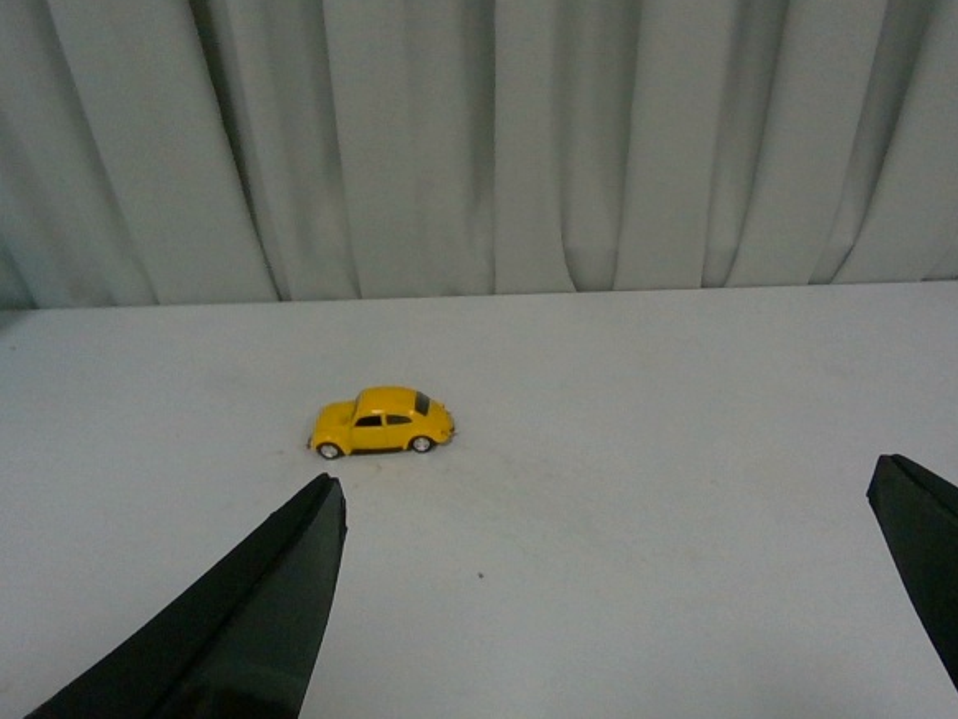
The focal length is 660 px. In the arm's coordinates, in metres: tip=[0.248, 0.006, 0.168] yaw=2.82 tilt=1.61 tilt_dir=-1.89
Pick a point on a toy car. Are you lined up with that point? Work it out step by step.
Toy car: at (382, 420)
Where the gripper would land if lowered straight down: below the image
Gap right in the image ≈ -0.115 m
Gap up in the image ≈ 0.303 m
Image right, in the arm's axes = (cos(yaw), sin(yaw)) = (cos(2.82), sin(2.82)) = (-0.949, 0.316)
Image up, in the arm's axes = (-sin(yaw), cos(yaw)) = (-0.316, -0.949)
Move = gap right * image right + gap up * image up = -0.115 * (-0.949, 0.316) + 0.303 * (-0.316, -0.949) = (0.013, -0.324) m
New position = tip + move = (0.248, 0.006) + (0.013, -0.324) = (0.261, -0.318) m
Distance to move = sqrt(0.013^2 + (-0.324)^2) = 0.324 m
Lined up (within 0.02 m)? 0.324 >= 0.02, so no
